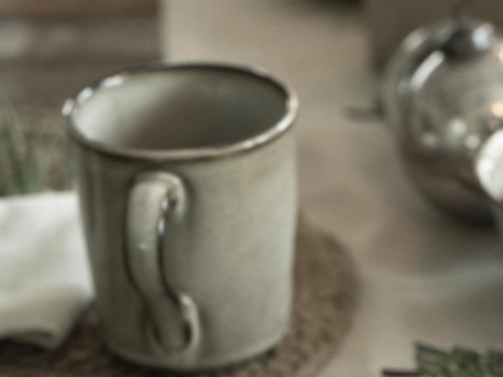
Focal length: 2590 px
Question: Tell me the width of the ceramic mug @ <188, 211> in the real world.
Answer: About 79 millimeters.

